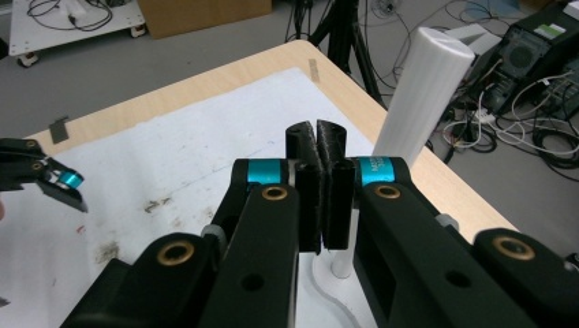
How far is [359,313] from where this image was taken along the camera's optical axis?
0.27 metres

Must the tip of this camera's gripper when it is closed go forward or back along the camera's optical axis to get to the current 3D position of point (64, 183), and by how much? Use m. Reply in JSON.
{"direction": "forward", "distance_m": 0.124}

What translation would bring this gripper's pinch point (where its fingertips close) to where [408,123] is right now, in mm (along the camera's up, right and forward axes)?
(22, 38, 3)

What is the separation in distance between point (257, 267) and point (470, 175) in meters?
1.30

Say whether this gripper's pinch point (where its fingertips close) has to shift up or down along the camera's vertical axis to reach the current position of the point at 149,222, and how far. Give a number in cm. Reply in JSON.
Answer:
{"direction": "down", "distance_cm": 6.0}

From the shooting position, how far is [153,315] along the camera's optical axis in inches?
1.77

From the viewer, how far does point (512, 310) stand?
0.04 m

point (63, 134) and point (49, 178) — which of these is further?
point (63, 134)

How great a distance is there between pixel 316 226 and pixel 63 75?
1.90 m

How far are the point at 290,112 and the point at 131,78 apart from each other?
4.503ft

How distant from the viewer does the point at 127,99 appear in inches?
55.38

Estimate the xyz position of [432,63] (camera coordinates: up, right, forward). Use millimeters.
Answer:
(32, 46, 96)

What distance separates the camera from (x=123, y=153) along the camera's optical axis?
0.40m

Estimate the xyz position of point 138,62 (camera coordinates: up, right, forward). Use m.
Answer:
(0.540, -0.802, 1.573)

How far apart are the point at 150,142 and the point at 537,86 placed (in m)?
1.49

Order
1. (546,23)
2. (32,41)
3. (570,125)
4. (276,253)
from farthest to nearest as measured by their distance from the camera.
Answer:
(32,41)
(570,125)
(546,23)
(276,253)

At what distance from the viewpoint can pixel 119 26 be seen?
1594 mm

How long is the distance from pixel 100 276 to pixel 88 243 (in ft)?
0.18

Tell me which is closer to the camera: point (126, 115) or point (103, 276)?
point (103, 276)

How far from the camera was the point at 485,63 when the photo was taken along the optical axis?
1309mm

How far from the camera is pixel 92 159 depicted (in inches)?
15.37

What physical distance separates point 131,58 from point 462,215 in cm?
175.0

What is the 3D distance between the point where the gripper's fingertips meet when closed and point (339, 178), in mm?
26

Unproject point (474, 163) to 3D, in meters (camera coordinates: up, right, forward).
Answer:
(0.001, 0.739, 1.176)

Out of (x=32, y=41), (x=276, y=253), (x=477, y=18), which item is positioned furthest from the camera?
(x=477, y=18)

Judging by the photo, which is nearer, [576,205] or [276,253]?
[276,253]

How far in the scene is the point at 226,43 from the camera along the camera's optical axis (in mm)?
1667
